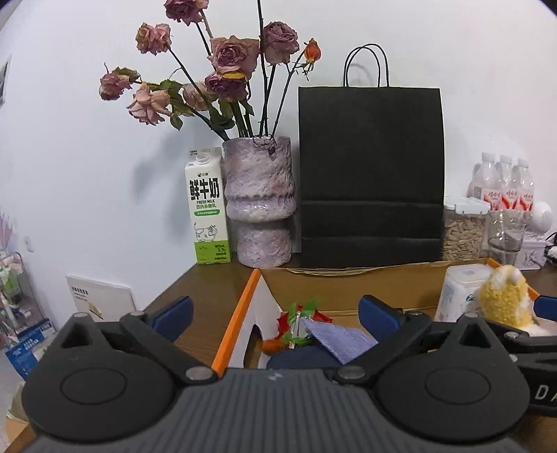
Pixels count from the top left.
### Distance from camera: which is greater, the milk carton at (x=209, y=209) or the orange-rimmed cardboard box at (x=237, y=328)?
The milk carton

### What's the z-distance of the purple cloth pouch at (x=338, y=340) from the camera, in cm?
22.6 cm

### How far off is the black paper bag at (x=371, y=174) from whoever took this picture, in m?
0.411 m

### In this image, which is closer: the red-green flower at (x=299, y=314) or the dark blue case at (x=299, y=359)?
The dark blue case

